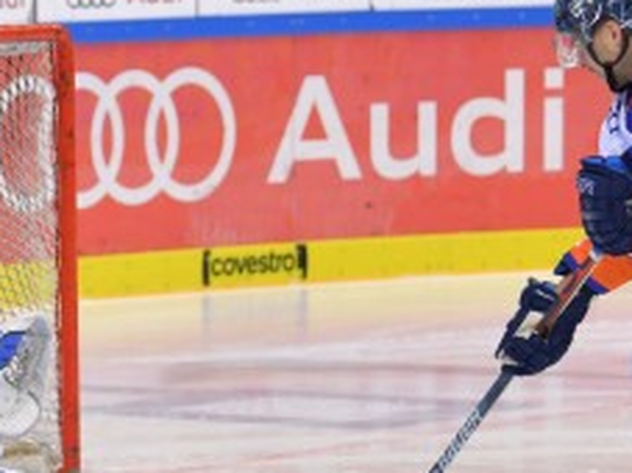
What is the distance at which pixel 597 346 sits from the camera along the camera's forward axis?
59.5 ft

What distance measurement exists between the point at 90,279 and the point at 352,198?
125cm

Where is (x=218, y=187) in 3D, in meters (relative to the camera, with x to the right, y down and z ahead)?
(-0.30, -0.15, 20.51)

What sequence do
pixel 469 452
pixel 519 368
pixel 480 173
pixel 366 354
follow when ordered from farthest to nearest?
pixel 480 173
pixel 366 354
pixel 469 452
pixel 519 368

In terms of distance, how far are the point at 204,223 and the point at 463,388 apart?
12.2 feet

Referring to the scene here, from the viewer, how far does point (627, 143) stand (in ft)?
39.2

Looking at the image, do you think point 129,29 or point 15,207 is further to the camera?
point 129,29

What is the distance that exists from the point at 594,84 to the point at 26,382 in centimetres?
903

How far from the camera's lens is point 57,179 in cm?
1436

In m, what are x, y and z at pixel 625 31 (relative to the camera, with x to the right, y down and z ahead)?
(0.54, -0.36, 11.75)

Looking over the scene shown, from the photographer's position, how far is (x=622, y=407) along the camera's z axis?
641 inches

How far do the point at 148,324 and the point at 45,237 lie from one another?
4.83 meters

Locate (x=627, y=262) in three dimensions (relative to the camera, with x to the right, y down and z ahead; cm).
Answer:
(58, 5, 1233)

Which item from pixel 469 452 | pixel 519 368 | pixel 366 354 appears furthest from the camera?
pixel 366 354

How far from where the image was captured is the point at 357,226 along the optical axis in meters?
21.0

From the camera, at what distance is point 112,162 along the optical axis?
2007 centimetres

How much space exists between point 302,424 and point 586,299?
11.6 feet

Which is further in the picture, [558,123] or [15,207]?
[558,123]

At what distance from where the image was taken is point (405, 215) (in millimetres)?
21092

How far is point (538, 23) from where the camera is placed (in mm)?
21178

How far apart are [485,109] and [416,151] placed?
0.29 metres

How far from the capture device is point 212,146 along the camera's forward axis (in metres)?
20.5

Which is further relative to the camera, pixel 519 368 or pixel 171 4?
pixel 171 4
